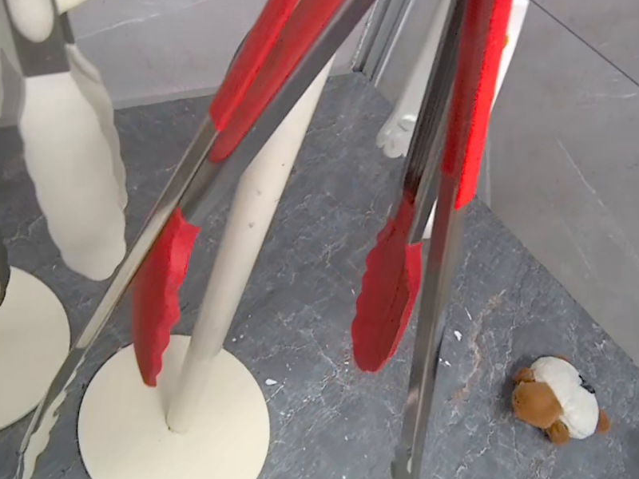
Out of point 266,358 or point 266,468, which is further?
point 266,358

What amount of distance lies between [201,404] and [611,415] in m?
0.407

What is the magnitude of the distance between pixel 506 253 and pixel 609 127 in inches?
6.47

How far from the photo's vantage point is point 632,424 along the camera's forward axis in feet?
1.766

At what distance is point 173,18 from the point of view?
0.599 m

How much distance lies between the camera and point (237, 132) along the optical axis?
0.147m

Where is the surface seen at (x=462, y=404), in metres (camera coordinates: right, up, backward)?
(0.128, -0.142, -0.484)

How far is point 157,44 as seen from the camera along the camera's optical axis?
23.84 inches

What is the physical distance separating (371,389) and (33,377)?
0.886ft

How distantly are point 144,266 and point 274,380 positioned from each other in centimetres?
27.9

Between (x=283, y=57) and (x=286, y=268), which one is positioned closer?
(x=283, y=57)

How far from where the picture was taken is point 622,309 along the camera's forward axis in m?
0.658

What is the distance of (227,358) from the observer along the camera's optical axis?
0.429 meters

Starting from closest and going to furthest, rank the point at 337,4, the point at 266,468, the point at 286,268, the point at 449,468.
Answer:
1. the point at 337,4
2. the point at 266,468
3. the point at 449,468
4. the point at 286,268

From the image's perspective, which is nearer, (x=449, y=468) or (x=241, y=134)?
(x=241, y=134)

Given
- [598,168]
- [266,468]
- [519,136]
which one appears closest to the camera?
[266,468]

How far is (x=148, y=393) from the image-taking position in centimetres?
38.6

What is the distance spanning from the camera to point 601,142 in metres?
0.640

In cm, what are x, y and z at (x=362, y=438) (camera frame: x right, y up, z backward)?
(3.4, -15.4, -42.7)

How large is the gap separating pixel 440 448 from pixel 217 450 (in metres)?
0.191

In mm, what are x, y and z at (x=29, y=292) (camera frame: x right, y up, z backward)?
(-228, -40, -404)

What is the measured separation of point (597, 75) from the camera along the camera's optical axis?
0.628 metres
